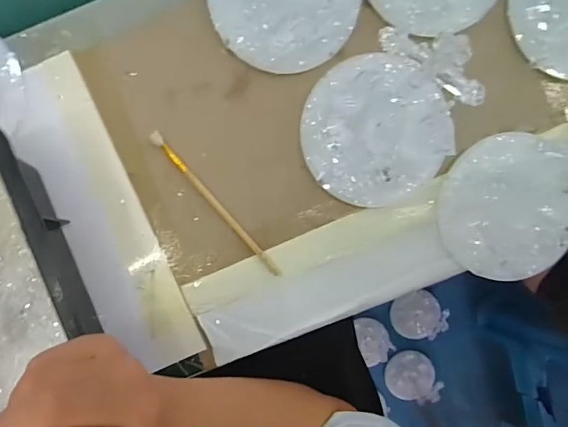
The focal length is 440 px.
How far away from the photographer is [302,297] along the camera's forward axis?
0.41 m

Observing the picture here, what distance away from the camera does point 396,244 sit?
42.6 centimetres

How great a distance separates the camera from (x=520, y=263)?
1.368 ft

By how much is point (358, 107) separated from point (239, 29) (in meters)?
0.12

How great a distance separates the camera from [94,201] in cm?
38.9

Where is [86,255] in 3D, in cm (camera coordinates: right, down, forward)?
(-18.0, 3.9, 38.4)

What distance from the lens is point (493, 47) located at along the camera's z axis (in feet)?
1.45

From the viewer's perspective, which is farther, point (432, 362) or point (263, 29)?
point (432, 362)

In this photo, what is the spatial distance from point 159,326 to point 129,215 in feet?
0.34

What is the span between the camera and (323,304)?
41.3cm

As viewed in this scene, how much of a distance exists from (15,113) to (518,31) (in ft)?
1.48

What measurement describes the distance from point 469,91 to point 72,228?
0.34 metres

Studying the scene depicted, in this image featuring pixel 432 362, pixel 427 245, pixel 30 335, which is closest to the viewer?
pixel 30 335

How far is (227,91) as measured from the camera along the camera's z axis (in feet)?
1.33

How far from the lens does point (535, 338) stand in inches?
38.97

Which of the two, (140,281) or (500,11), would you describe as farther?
(500,11)

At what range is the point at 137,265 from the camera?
1.280ft

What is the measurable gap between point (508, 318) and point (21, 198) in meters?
1.05

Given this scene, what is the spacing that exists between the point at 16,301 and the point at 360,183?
32.5 centimetres

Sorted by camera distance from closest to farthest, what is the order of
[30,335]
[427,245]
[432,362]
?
[30,335]
[427,245]
[432,362]

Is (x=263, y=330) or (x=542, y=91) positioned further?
(x=542, y=91)

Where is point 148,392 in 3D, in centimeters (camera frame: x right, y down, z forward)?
(-7.4, 9.8, 22.3)

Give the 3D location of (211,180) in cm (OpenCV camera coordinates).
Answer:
(-6.8, -2.7, 40.3)
